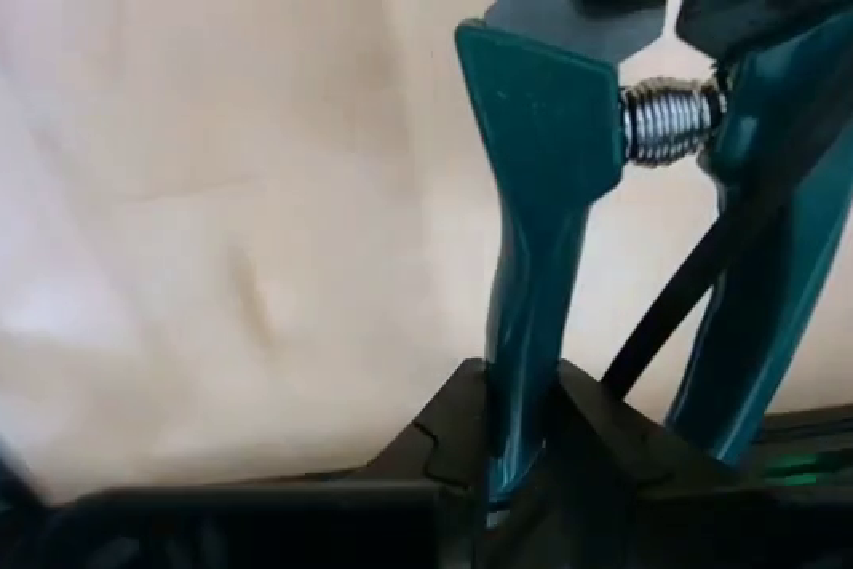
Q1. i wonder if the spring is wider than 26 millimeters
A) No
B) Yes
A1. A) No

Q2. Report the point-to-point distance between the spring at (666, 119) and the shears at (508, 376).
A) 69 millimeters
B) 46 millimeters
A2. B) 46 millimeters

